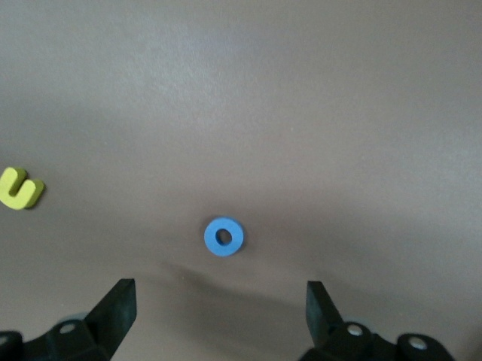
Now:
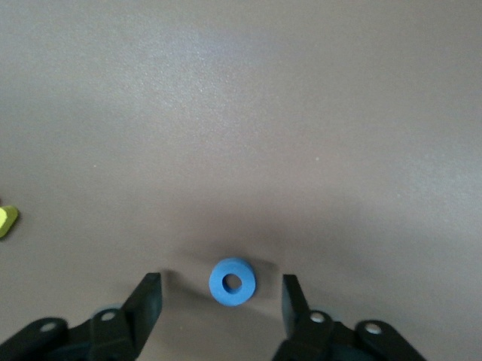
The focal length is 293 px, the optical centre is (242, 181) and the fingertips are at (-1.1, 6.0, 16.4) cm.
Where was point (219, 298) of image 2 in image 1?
[212, 250]
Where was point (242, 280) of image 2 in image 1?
[232, 234]
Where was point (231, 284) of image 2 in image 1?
[223, 238]
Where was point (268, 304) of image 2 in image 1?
[255, 255]
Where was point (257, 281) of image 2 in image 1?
[245, 235]
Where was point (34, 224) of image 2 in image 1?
[57, 195]
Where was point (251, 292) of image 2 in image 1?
[240, 244]
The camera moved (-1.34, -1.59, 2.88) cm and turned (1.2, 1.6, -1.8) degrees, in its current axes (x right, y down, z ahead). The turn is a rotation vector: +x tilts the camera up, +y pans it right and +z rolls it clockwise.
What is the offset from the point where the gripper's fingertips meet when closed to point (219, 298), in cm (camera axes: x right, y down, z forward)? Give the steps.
In image 1: (212, 250)
Lens distortion: small
With the camera's turn undone = (212, 250) rotated by (-1.2, -1.6, 1.8) degrees = (201, 256)
Parallax in y = 256 - 298 = -42 px
Pixels from centre = 256 - 181 = 75 px
Depth = (focal length * move down - pixels from centre * move ahead) / parallax = (293 * (-1.59) - 75 * 2.88) / (-42) = (-465.87 - 216) / (-42) = -681.87 / (-42) = 16.2 cm
Right of the camera = (x - centre x) * depth / focal length = (219 - 242) * 16.2 / 293 = -1.3 cm
Down from the camera = (y - centre y) * depth / focal length = (298 - 181) * 16.2 / 293 = 6.5 cm
From the fingertips = (right, down, depth) - fingertips = (-1.3, 6.5, 16.2) - (-1.1, 6.0, 16.4) = (-0.2, 0.5, -0.2) cm
Would closing now pinch that exact spot? yes
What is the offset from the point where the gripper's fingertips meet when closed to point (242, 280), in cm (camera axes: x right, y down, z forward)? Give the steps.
In image 1: (232, 234)
Lens distortion: small
With the camera's turn undone = (232, 234) rotated by (-1.2, -1.6, 1.8) degrees = (222, 240)
Parallax in y = 240 - 280 = -40 px
Pixels from centre = 240 - 181 = 59 px
Depth = (focal length * move down - pixels from centre * move ahead) / parallax = (293 * (-1.59) - 59 * 2.88) / (-40) = (-465.87 - 169.92) / (-40) = -635.79 / (-40) = 15.9 cm
Right of the camera = (x - centre x) * depth / focal length = (242 - 242) * 15.9 / 293 = 0.0 cm
Down from the camera = (y - centre y) * depth / focal length = (280 - 181) * 15.9 / 293 = 5.4 cm
From the fingertips = (right, down, depth) - fingertips = (0.0, 5.4, 15.9) - (-1.1, 6.0, 16.4) = (1.1, -0.6, -0.5) cm
Would closing now pinch that exact spot? yes
